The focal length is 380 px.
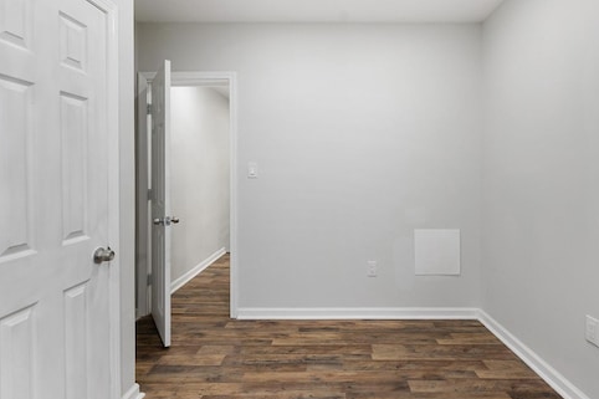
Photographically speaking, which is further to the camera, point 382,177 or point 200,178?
point 200,178

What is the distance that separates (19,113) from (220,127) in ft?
15.4

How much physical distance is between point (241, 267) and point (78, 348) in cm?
168

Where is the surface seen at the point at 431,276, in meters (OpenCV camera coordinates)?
(1.17, 0.67, 3.24)

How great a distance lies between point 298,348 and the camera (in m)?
2.76

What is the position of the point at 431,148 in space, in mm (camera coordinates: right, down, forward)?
(1162, -446, 3177)

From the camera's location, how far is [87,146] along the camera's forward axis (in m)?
1.76

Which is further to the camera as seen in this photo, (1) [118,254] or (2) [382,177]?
(2) [382,177]

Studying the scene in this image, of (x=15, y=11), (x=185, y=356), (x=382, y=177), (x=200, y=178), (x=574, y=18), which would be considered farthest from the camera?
(x=200, y=178)

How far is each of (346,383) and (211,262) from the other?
12.1 feet

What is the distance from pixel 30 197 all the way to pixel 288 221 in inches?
81.3

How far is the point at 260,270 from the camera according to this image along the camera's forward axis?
11.0 ft

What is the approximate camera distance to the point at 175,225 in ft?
14.0

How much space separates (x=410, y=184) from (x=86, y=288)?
2.44 metres

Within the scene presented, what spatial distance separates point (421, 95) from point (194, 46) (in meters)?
2.01

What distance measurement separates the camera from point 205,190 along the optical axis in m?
5.42

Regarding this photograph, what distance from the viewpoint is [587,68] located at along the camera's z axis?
5.93 ft

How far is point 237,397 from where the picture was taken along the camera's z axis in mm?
2196

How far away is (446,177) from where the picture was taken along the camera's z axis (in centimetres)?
318

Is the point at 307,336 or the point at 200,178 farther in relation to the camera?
the point at 200,178

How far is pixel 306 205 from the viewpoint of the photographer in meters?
3.30

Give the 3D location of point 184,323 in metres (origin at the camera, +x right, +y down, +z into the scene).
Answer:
(-0.95, 1.04, 3.33)

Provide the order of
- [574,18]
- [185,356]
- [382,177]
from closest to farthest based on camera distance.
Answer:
[574,18] → [185,356] → [382,177]
